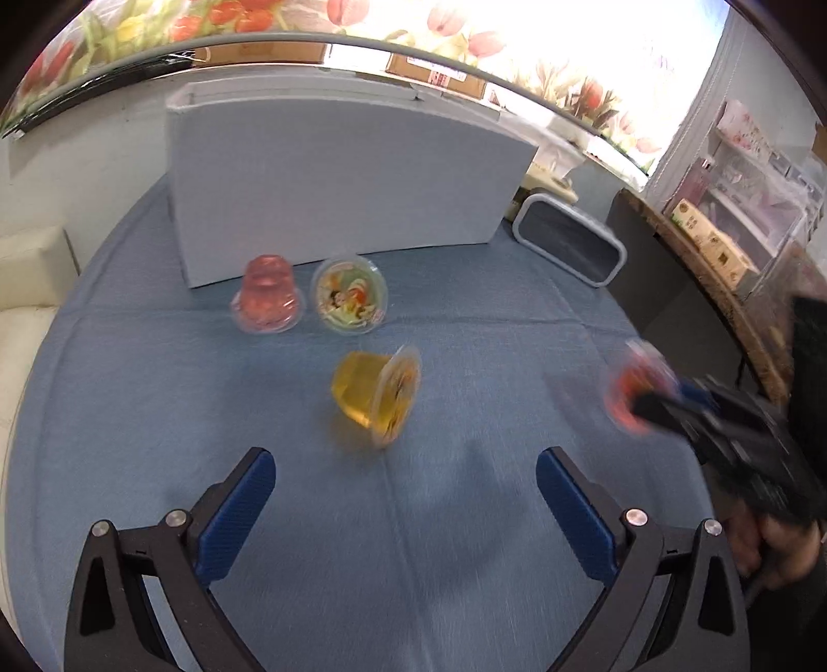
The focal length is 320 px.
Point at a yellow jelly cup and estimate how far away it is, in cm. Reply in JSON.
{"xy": [374, 396], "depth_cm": 13.5}
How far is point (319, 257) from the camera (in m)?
0.216
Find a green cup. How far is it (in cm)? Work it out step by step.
Location: (351, 296)
Endpoints: (349, 258), (349, 332)
Apparent span = 332 − 258 = 74 px
Real span ≈ 4.4 cm
Depth = focal length × real span / apparent span = 320 × 4.4 / 74 = 19.0 cm
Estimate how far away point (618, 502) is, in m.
0.166
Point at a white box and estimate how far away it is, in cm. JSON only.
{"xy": [340, 181], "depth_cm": 17.3}
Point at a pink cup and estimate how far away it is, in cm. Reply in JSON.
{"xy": [265, 295], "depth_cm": 16.2}
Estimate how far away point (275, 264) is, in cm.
16.2
